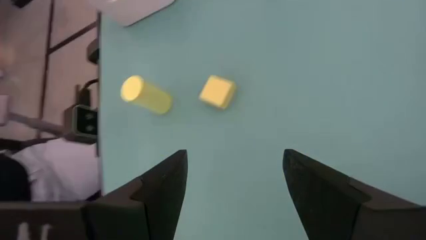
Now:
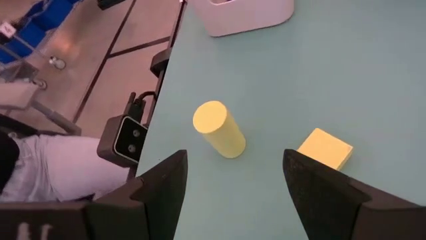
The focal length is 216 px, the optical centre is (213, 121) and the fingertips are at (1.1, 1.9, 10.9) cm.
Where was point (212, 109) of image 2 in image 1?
[133, 81]
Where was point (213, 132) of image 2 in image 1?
[138, 97]
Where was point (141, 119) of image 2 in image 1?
[90, 104]
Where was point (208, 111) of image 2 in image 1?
[131, 83]
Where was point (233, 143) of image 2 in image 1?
[162, 101]
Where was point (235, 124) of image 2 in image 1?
[156, 87]
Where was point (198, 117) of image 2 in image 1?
[124, 89]
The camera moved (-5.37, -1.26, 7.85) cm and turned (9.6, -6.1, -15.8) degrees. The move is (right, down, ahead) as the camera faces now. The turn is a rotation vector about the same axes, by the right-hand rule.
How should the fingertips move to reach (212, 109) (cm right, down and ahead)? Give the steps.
Same point in image 1: (133, 81)
Lens distortion: small
Without the rotation = (133, 81) rotated by (-9.6, 6.1, 15.8) degrees = (168, 102)
Parallax in x = 168 - 212 = -44 px
Pixels from centre = 168 - 213 = -45 px
Depth = (focal length * move right - pixels from centre * move ahead) / parallax = (216 * (-5.37) - (-45) * 7.85) / (-44) = (-1159.92 - (-353.25)) / (-44) = -806.67 / (-44) = 18.3 cm
Right of the camera = (x - centre x) * depth / focal length = (212 - 213) * 18.3 / 216 = -0.1 cm
Down from the camera = (y - centre y) * depth / focal length = (109 - 121) * 18.3 / 216 = -1.0 cm
From the fingertips = (right, down, depth) - fingertips = (-0.1, -1.0, 18.3) - (1.1, 1.9, 10.9) = (-1.2, -2.9, 7.4) cm
Between the fingers? no
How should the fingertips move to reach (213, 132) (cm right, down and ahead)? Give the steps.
Same point in image 1: (138, 97)
Lens distortion: small
Without the rotation = (138, 97) rotated by (-9.6, 6.1, 15.8) degrees = (167, 117)
Parallax in x = 167 - 213 = -46 px
Pixels from centre = 167 - 213 = -46 px
Depth = (focal length * move right - pixels from centre * move ahead) / parallax = (216 * (-5.37) - (-46) * 7.85) / (-46) = (-1159.92 - (-361.1)) / (-46) = -798.82 / (-46) = 17.4 cm
Right of the camera = (x - centre x) * depth / focal length = (213 - 213) * 17.4 / 216 = 0.0 cm
Down from the camera = (y - centre y) * depth / focal length = (132 - 121) * 17.4 / 216 = 0.9 cm
From the fingertips = (right, down, depth) - fingertips = (0.0, 0.9, 17.4) - (1.1, 1.9, 10.9) = (-1.1, -1.0, 6.5) cm
Between the fingers? no
